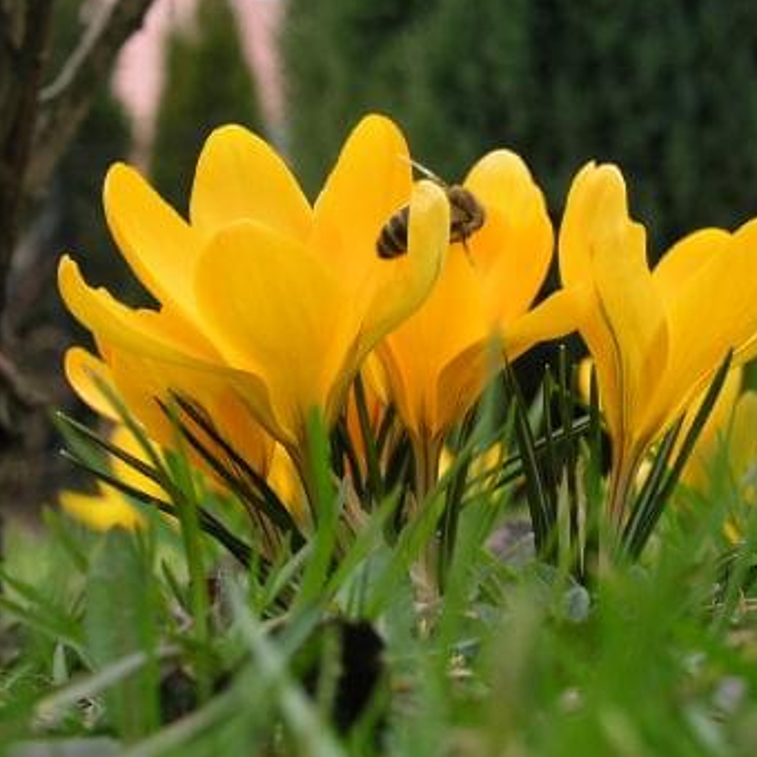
[INFO] true width of the yellow crocus flower near (x=268, y=277): 0.065 meters
[INFO] viewer distance to the yellow crocus flower near (x=268, y=277): 0.396 meters
